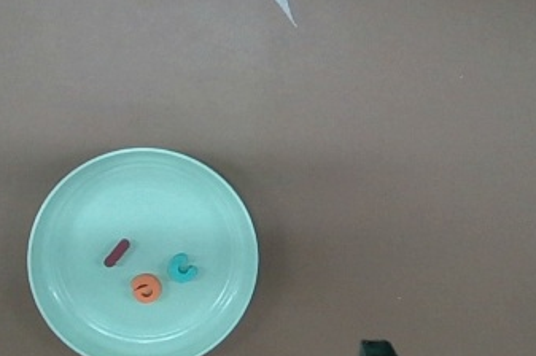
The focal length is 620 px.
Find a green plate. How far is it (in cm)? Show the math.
Position in the image: (151, 197)
Edge pixels: (27, 259), (256, 259)
Size in the image = 256 − 27 = 229 px
Actual size ≈ 19.8 cm
Distance = focal length × actual size ÷ size in the image = 620 × 19.8 ÷ 229 = 53.6 cm
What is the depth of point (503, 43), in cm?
56.4
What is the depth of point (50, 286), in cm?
53.7
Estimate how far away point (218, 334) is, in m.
0.542
